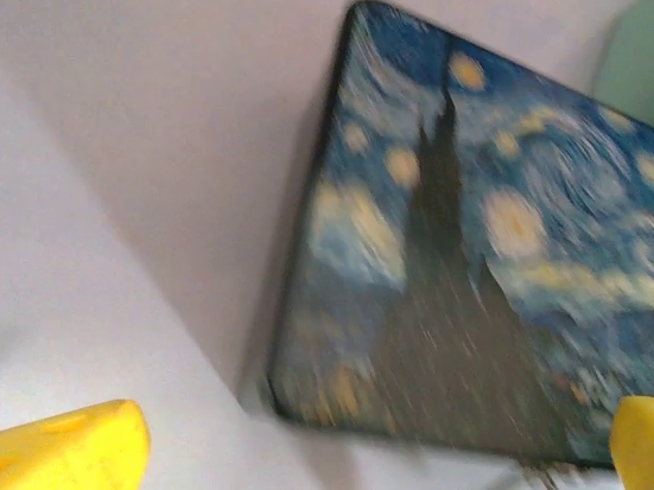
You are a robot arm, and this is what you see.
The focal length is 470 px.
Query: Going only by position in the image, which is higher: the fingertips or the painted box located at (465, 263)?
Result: the painted box located at (465, 263)
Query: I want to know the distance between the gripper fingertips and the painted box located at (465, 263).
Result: 96 mm
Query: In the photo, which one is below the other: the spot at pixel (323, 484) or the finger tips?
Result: the spot at pixel (323, 484)
